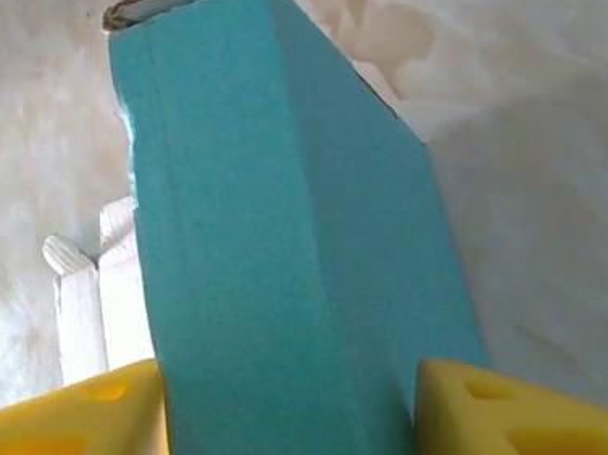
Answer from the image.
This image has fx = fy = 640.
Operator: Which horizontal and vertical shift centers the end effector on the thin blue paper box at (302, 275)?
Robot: 0.0 centimetres right, then 2.4 centimetres up
